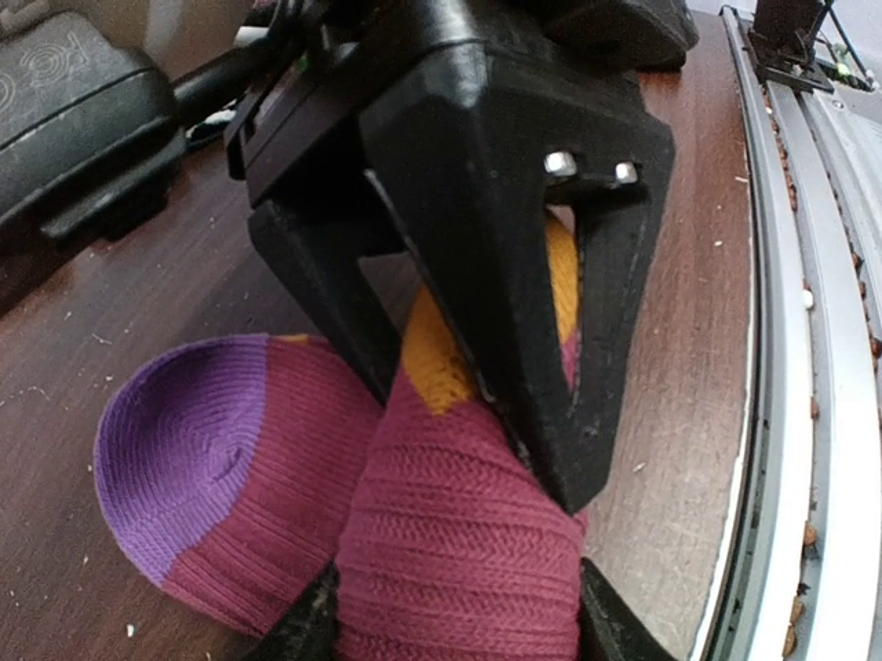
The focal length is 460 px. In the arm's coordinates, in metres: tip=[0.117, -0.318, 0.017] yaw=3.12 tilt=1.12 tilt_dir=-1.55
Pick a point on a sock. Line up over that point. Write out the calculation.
Sock: at (458, 561)
Going straight down, the gripper lands at: (457, 580)
Offset right in the picture ≈ 0.004 m
Offset up in the picture ≈ -0.003 m
Picture right, in the arm's axes = (cos(yaw), sin(yaw)) = (cos(3.12), sin(3.12)) = (-1.000, 0.022)
Picture up, in the arm's axes = (-sin(yaw), cos(yaw)) = (-0.022, -1.000)
Move = offset right · picture right + offset up · picture up = 0.004 · (-1.000, 0.022) + (-0.003) · (-0.022, -1.000) = (-0.004, 0.003) m
Goal = tip + move = (0.117, -0.318) + (-0.004, 0.003) = (0.113, -0.315) m
Length of the move = √((-0.004)² + 0.003²) = 0.005 m
Lined up to begin with (within 0.02 m)? 0.005 < 0.02, so yes
